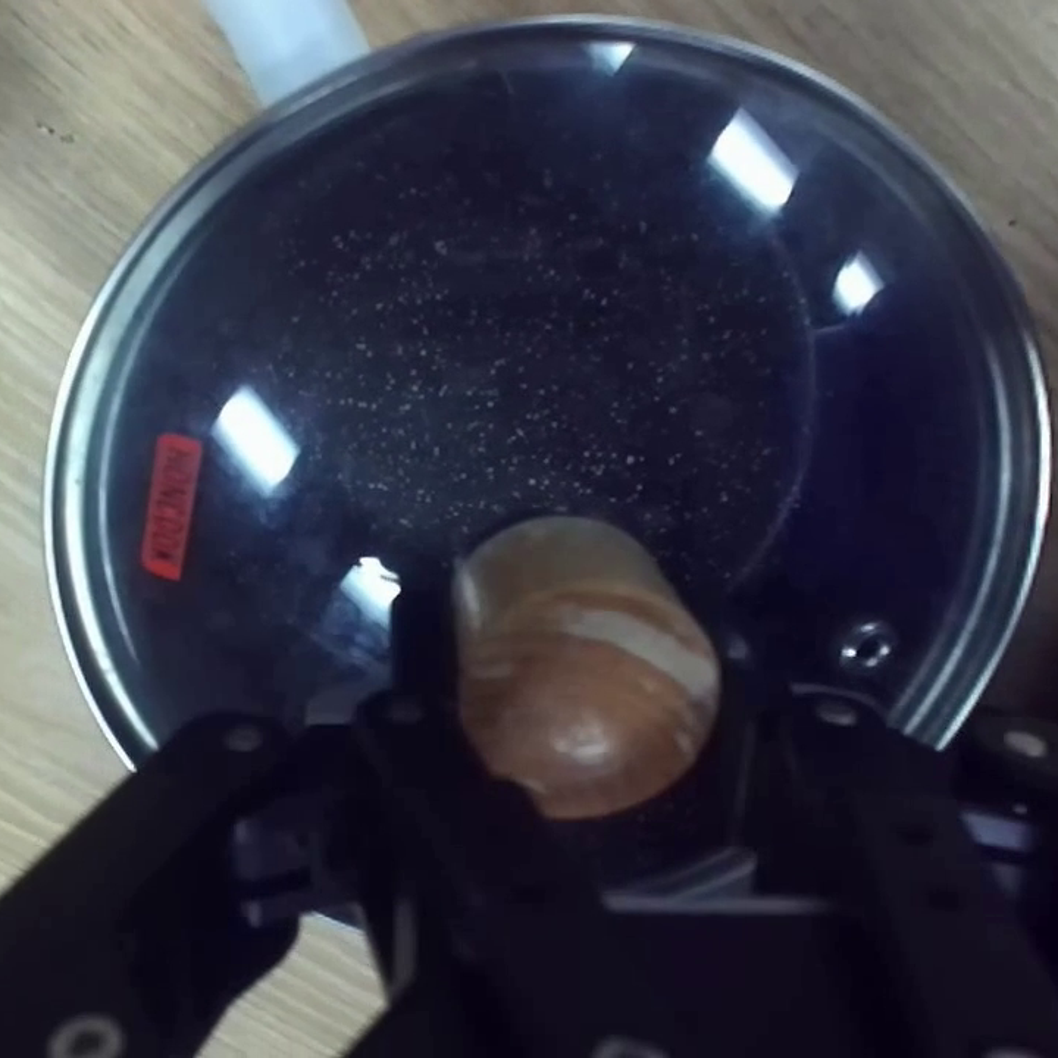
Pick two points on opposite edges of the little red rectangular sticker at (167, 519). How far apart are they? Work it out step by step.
True span ≈ 2.4 cm
Endpoints: (158, 575), (181, 436)
Span in the image = sqrt((181 - 158)^2 + (575 - 436)^2) = 141 px
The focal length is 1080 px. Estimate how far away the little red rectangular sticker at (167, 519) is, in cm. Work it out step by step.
Depth = focal length * true span / span in the image = 1080 * 2.4 / 141 = 18.4 cm
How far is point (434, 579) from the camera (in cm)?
19.0
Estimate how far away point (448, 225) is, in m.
0.173
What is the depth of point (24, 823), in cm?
32.2
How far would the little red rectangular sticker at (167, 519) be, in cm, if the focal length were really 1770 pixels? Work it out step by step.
Depth = focal length * true span / span in the image = 1770 * 2.4 / 141 = 30.1 cm
